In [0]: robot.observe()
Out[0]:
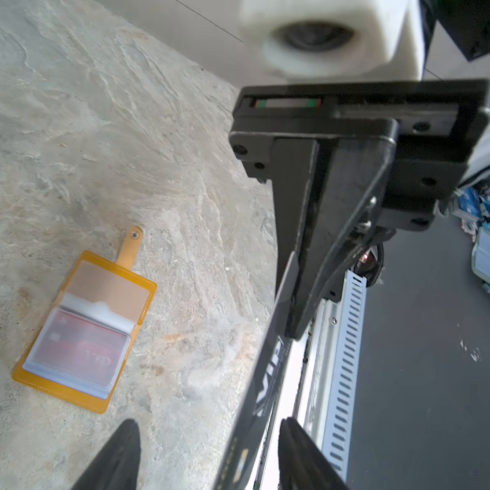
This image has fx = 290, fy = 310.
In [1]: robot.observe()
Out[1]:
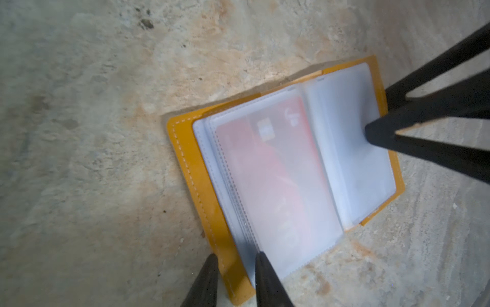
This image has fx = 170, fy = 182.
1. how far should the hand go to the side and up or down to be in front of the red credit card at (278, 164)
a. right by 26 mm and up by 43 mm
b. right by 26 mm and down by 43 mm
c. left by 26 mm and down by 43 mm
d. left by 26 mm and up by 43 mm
a
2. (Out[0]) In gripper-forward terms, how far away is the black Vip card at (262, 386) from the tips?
26 mm.
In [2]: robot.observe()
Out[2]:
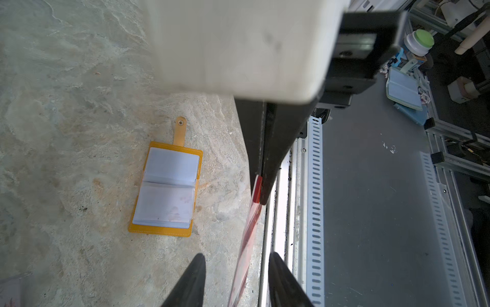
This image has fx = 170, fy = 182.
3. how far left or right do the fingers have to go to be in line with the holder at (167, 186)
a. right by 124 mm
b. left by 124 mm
b
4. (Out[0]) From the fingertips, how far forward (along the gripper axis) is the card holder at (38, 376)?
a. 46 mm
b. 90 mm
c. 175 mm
c
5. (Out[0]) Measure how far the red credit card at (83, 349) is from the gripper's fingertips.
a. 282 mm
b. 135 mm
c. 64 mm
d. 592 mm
a
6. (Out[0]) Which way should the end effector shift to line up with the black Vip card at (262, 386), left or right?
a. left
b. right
b
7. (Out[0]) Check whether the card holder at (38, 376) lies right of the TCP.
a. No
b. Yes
a
